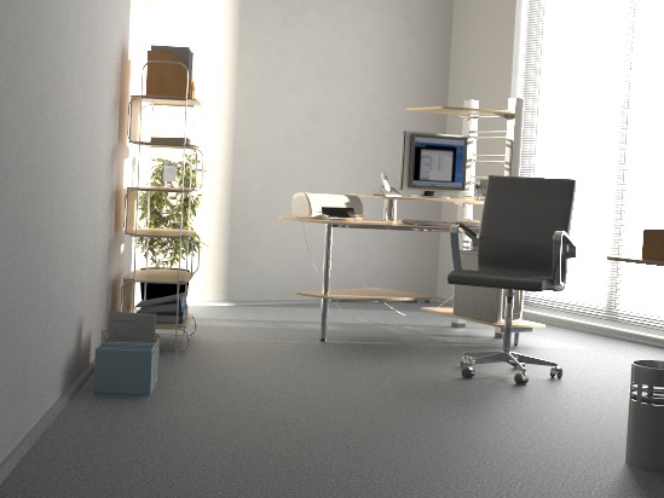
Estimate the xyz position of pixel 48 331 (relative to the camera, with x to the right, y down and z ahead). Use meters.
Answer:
(-1.08, 0.32, 4.11)

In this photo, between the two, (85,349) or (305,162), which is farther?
(305,162)

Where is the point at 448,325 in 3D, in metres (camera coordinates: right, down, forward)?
(0.81, 0.53, 7.48)

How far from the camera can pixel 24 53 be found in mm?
3461

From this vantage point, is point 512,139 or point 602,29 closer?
point 512,139

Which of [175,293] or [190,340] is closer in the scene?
[190,340]

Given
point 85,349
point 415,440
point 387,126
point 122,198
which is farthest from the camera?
point 387,126

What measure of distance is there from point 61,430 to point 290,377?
1508 mm

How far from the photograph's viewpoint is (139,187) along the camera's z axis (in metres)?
5.77

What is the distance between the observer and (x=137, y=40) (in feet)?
21.3

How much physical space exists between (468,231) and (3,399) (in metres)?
2.97

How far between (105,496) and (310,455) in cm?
85

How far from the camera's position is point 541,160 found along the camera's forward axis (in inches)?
323

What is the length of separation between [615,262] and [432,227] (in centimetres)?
177

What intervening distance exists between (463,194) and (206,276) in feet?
6.59

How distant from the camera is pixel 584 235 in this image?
7.80m

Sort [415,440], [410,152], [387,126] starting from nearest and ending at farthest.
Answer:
[415,440], [410,152], [387,126]

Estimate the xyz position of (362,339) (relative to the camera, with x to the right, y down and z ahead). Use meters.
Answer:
(0.19, 0.56, 6.65)

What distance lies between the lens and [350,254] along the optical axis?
337 inches

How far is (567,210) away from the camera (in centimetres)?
571

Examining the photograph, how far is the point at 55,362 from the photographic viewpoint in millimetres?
4275

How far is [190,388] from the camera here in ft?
16.0

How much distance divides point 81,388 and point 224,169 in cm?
341
